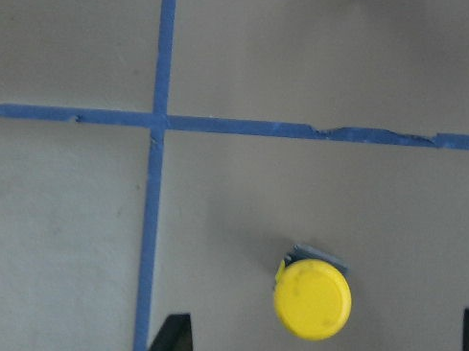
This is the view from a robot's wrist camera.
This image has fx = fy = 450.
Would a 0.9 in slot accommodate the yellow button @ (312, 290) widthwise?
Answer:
Nope
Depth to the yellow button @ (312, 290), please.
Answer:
I'd estimate 220 mm.
